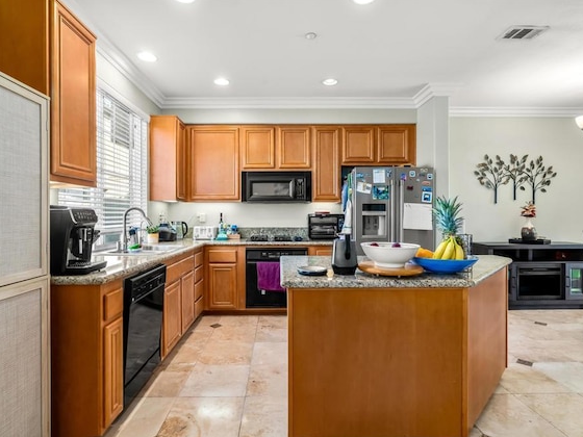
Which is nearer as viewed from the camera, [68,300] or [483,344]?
[68,300]

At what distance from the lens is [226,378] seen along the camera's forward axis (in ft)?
8.48

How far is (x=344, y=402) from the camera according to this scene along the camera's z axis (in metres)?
1.77

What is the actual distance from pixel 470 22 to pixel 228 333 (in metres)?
3.43

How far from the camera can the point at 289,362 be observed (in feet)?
5.73

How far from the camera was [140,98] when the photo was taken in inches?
149

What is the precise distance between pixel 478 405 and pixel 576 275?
3.61 meters

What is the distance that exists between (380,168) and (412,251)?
8.08 feet

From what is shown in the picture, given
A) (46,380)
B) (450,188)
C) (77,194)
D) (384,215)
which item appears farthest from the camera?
(450,188)

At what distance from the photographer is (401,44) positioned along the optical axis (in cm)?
307

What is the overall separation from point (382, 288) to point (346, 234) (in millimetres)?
373

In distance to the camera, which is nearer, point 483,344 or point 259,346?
point 483,344

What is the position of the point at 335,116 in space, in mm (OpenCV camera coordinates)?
(569, -1329, 4588)

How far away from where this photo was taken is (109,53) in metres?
3.02

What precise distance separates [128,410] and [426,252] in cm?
204

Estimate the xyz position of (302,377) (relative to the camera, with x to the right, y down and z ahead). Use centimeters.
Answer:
(5, 79, 175)

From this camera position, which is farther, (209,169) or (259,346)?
(209,169)

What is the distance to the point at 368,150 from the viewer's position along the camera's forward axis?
455cm

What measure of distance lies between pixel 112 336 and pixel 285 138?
3.25 m

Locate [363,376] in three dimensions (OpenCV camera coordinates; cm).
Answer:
(36, 79, 177)

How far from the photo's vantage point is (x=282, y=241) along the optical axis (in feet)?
13.8

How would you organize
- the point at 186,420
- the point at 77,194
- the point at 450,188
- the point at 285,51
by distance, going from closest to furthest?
the point at 186,420 < the point at 77,194 < the point at 285,51 < the point at 450,188

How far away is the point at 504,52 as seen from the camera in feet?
10.8
